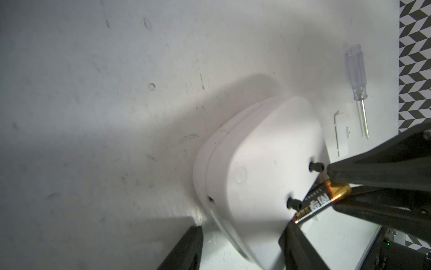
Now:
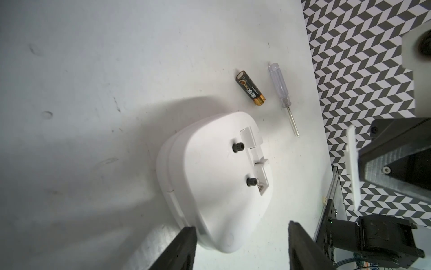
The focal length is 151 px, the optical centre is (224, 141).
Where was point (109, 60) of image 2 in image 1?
[198, 36]
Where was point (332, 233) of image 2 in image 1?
[387, 256]
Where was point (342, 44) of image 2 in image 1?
out of view
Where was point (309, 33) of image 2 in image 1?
[402, 6]
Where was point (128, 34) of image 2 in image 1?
[216, 7]
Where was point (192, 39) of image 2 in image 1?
[272, 13]
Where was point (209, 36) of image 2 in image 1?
[289, 9]
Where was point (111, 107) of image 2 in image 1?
[197, 84]
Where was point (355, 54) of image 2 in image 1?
out of view
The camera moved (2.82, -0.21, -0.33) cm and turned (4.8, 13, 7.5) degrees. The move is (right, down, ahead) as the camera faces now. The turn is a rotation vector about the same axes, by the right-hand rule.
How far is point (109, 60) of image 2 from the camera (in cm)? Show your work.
Same point in image 1: (198, 36)
Lens distortion: small, but non-square pixels can throw off triangulation
Depth ≈ 9.4 cm
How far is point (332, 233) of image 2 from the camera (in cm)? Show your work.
Same point in image 1: (387, 256)
Lens distortion: small, but non-square pixels can throw off triangulation
Depth ≈ 35.0 cm
